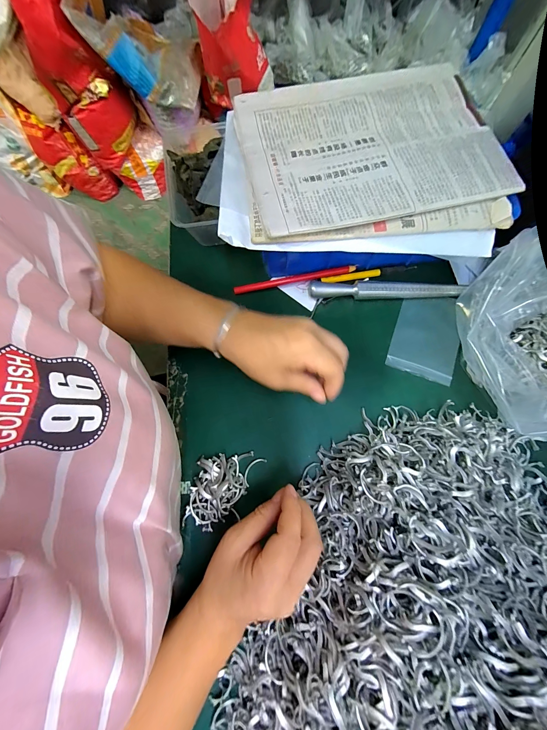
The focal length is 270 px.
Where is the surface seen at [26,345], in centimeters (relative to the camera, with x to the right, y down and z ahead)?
(-13.0, -1.0, 14.0)

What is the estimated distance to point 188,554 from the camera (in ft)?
0.913

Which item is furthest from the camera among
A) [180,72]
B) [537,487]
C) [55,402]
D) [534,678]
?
[180,72]

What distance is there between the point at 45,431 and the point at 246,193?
28.3cm

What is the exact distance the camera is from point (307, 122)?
303 millimetres

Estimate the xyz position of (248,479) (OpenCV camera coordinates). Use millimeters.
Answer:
(-27, 127, 296)

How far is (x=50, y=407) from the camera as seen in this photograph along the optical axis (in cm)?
14.3

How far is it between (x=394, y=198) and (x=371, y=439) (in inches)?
9.81

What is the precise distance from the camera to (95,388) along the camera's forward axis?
6.63 inches

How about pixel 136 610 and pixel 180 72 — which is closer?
pixel 136 610

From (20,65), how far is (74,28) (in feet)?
1.072

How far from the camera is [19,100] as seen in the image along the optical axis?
1.187m

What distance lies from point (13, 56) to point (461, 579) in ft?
6.582

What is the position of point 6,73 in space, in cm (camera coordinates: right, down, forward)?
(-110.5, -120.8, 110.7)

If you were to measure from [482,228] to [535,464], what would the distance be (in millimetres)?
268

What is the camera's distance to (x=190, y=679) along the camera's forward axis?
21.0cm

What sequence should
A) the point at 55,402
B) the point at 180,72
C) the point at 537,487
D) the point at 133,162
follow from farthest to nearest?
the point at 133,162 > the point at 180,72 > the point at 537,487 > the point at 55,402

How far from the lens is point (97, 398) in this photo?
16.7cm

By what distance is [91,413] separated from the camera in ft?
0.531

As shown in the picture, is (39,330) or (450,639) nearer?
(39,330)

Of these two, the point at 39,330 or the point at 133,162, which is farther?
the point at 133,162

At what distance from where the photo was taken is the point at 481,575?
22.1cm

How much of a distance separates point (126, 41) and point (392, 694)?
1.827 metres
